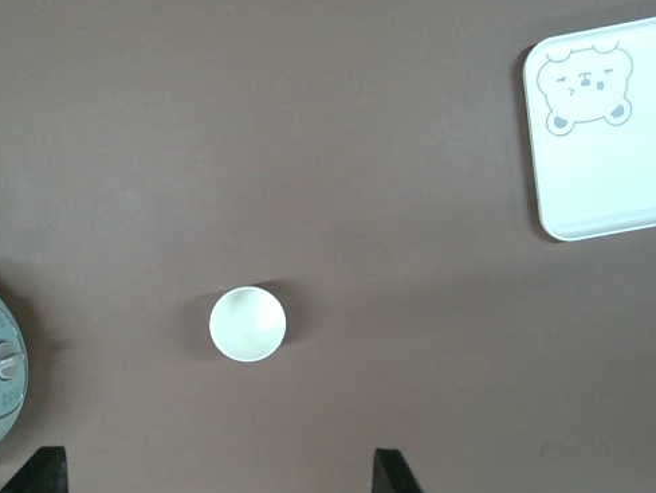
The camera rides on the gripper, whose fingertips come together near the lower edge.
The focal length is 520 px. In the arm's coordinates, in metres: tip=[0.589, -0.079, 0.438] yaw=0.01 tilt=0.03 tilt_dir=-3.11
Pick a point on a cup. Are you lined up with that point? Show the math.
Cup: at (246, 320)
Where the gripper would land: (254, 305)
Offset right in the image ≈ -0.010 m
Offset up in the image ≈ -0.018 m
Image right, in the arm's axes = (cos(yaw), sin(yaw)) = (cos(0.01), sin(0.01)) = (1.000, 0.010)
Image up, in the arm's axes = (-sin(yaw), cos(yaw)) = (-0.010, 1.000)
Move = offset right × image right + offset up × image up = -0.010 × (1.000, 0.010) + (-0.018) × (-0.010, 1.000) = (-0.010, -0.018) m
New position = tip + move = (0.589, -0.079) + (-0.010, -0.018) = (0.579, -0.097) m
Distance to move = √((-0.010)² + (-0.018)²) = 0.021 m
Lined up (within 0.02 m)? 0.021 ≥ 0.02, so no
